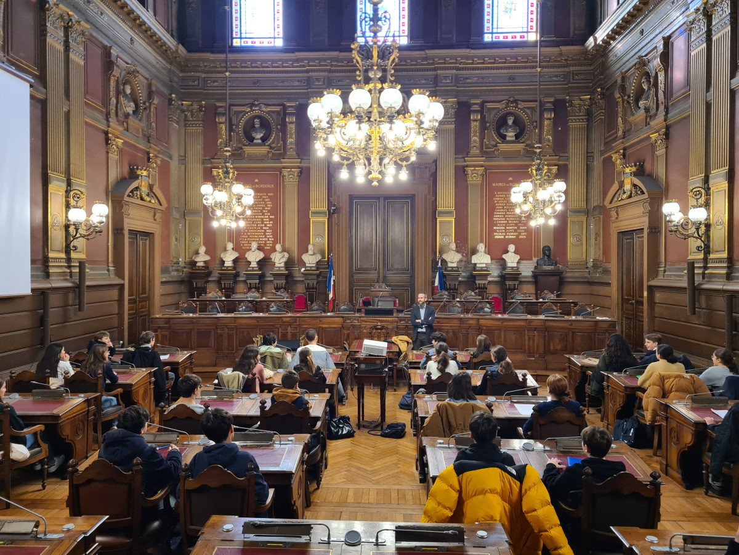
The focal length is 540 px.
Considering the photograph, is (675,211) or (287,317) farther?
(287,317)

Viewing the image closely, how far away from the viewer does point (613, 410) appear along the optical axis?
6.37 m

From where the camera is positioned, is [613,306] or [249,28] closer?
[613,306]

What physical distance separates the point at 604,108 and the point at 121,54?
10.4 meters

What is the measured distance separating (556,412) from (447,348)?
239 cm

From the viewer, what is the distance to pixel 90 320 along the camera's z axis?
914 centimetres

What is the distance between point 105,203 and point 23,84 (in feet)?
10.3

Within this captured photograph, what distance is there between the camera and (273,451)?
3799 millimetres

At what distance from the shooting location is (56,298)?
8125 millimetres

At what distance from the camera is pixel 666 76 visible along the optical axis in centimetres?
951

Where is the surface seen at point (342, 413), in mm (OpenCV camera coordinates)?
(-380, 1928, 7734)

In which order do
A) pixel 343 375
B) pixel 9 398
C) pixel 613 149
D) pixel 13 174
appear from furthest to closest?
1. pixel 613 149
2. pixel 343 375
3. pixel 13 174
4. pixel 9 398

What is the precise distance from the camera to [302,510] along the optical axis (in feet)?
13.3

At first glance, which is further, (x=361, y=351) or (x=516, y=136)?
(x=516, y=136)

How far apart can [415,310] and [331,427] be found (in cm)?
320

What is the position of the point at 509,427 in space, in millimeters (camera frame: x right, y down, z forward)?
(1228, 1309, 4773)

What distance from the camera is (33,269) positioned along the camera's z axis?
304 inches

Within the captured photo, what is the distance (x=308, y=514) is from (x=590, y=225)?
10.9 m

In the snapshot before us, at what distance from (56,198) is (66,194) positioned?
294mm

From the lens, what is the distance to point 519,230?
1343cm

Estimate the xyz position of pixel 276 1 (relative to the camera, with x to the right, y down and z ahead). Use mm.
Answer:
(-2323, -6862, 13562)

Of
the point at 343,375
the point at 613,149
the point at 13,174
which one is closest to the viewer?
the point at 13,174

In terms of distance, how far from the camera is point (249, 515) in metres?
2.94
